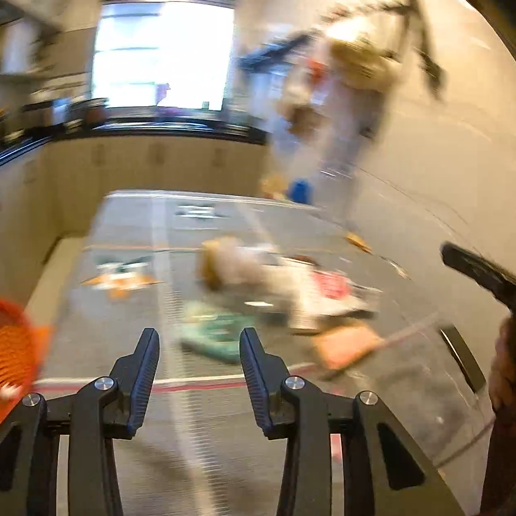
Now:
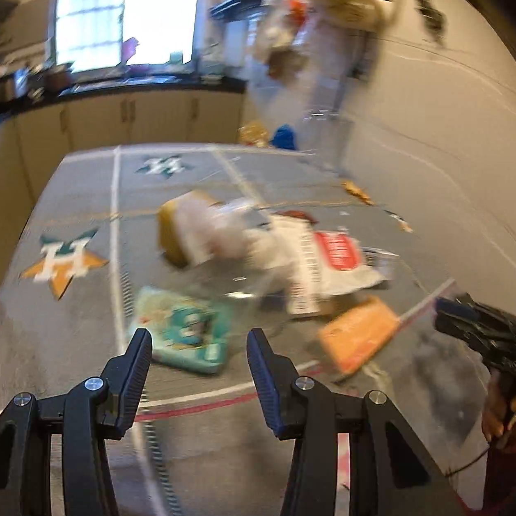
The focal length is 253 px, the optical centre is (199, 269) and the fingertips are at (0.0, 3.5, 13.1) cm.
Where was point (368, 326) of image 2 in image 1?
[352, 340]
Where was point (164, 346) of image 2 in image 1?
[201, 340]
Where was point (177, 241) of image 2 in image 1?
[212, 270]
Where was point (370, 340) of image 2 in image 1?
[352, 348]
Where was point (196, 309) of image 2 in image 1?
[224, 317]
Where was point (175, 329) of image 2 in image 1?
[208, 329]
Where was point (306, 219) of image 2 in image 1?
[309, 262]
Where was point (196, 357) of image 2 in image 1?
[225, 348]
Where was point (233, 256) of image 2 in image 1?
[253, 282]
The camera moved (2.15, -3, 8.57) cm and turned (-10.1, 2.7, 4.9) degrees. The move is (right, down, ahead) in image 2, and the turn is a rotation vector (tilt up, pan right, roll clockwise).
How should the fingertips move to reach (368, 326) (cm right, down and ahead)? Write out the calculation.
In image 1: (352, 340)
Lens distortion: noticeable, but triangulation still works here
Corrected for the turn = (352, 340) rotated by (10.1, -2.7, -4.9) degrees = (336, 281)
Parallax in y = 281 - 326 = -45 px
Pixels from centre = 281 - 269 = 12 px
Depth = (focal length * move down - pixels from centre * move ahead) / parallax = (253 * (-3) - 12 * 8.57) / (-45) = (-759 - 102.84) / (-45) = -861.84 / (-45) = 19.2 cm
Right of the camera: about 15.7 cm
Down from the camera: about 5.4 cm
Offset = (right, down, depth) - fingertips = (15.7, 5.4, 19.2) - (0.0, 3.5, 13.1) = (15.7, 1.9, 6.1) cm
Between the fingers? no
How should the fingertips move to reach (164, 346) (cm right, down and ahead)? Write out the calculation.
In image 1: (201, 340)
Lens distortion: small
Corrected for the turn = (201, 340) rotated by (10.1, -2.7, -4.9) degrees = (193, 294)
Parallax in y = 294 - 346 = -52 px
Pixels from centre = 294 - 269 = 25 px
Depth = (focal length * move down - pixels from centre * move ahead) / parallax = (253 * (-3) - 25 * 8.57) / (-52) = (-759 - 214.25) / (-52) = -973.25 / (-52) = 18.7 cm
Right of the camera: about -2.7 cm
Down from the camera: about 6.0 cm
Offset = (right, down, depth) - fingertips = (-2.7, 6.0, 18.7) - (0.0, 3.5, 13.1) = (-2.7, 2.5, 5.6) cm
Between the fingers? no
